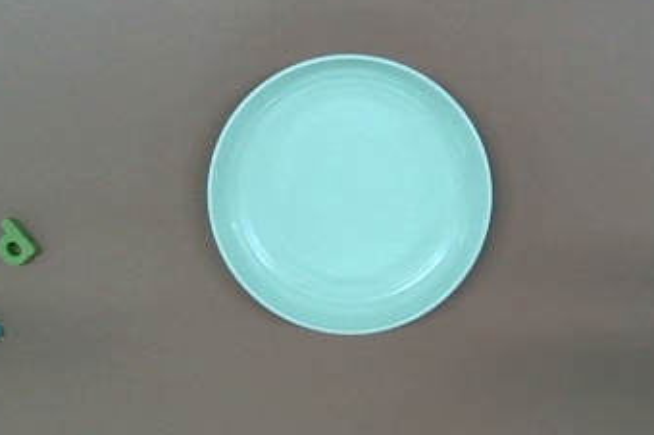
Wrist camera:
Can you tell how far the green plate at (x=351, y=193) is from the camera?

around 53.6cm

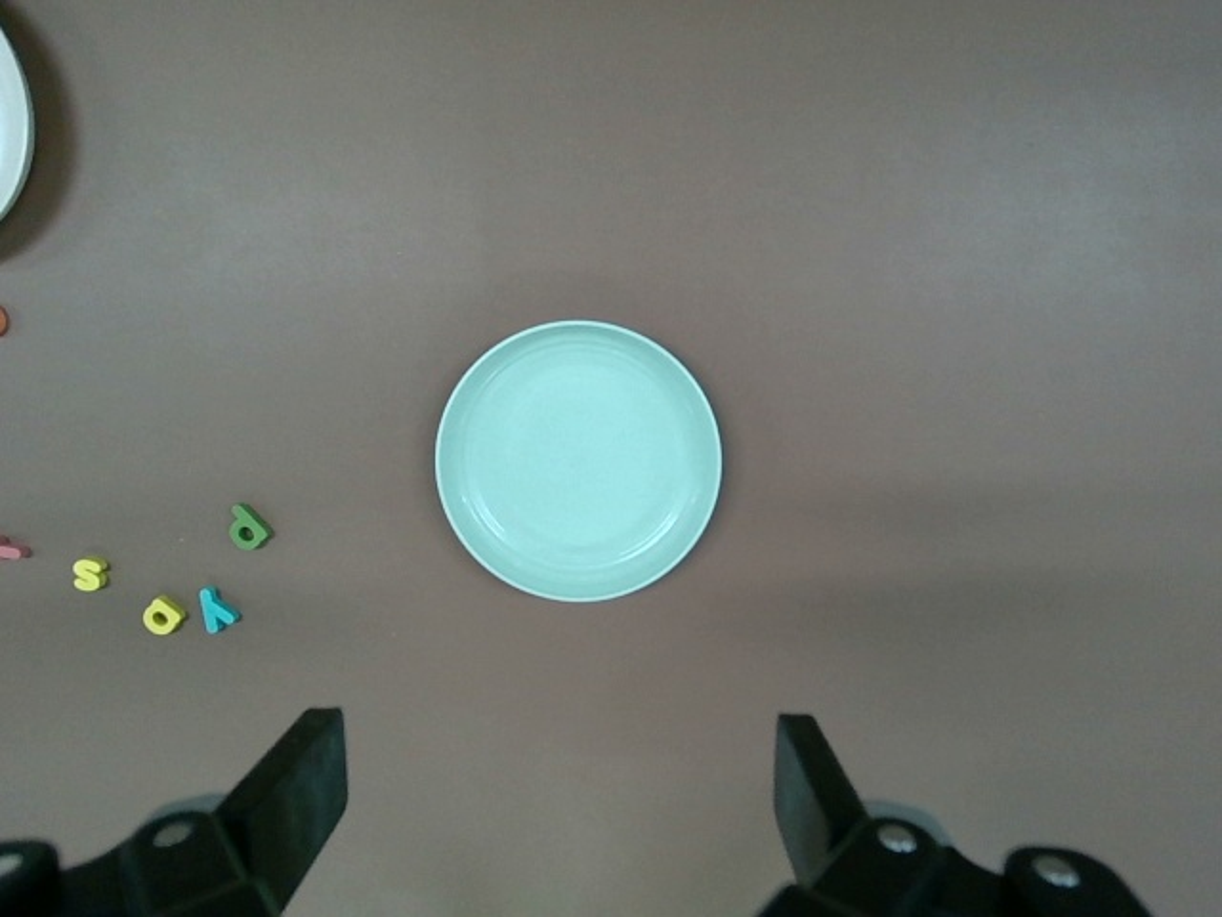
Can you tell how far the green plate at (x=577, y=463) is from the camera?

around 53.0cm

